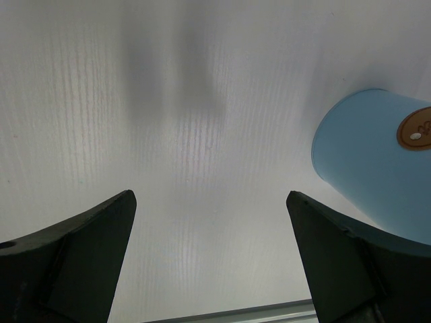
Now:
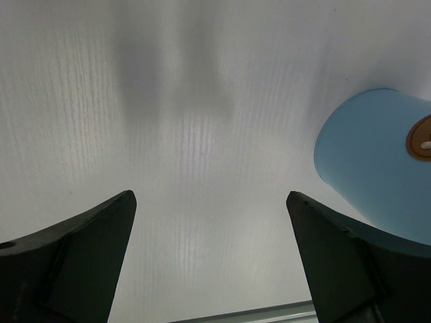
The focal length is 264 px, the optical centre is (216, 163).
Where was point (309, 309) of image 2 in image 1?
[306, 308]
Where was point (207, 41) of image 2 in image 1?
[209, 42]
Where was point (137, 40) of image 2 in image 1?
[140, 40]
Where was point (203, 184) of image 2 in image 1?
[205, 184]
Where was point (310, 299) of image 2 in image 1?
[308, 298]
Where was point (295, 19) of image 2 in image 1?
[293, 21]
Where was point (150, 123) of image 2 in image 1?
[153, 123]
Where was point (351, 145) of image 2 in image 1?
[348, 141]
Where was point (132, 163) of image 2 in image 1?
[134, 163]
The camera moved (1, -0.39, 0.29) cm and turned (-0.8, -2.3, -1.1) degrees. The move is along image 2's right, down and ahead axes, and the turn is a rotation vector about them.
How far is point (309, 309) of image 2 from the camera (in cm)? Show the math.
Same point in image 1: (306, 308)
Lens distortion: small
Corrected for the turn = (306, 308) rotated by (0.8, 2.3, 1.1) degrees = (314, 307)
Shift in x = 314 − 309 = 5 px, too small to triangulate
Estimated depth ≈ 38.3 cm
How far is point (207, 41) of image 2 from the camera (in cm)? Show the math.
Same point in image 1: (209, 42)
Lens distortion: small
Corrected for the turn = (209, 42) rotated by (0.8, 2.3, 1.1) degrees = (222, 38)
Shift in x = 222 − 207 = 15 px
Pixels from centre = 222 − 216 = 6 px
Depth = (focal length × move right − pixels from centre × move ahead) / shift = (264 × 1 − 6 × 0.29) / 15 = (264 − 1.74) / 15 = 262.26 / 15 = 17.5 cm
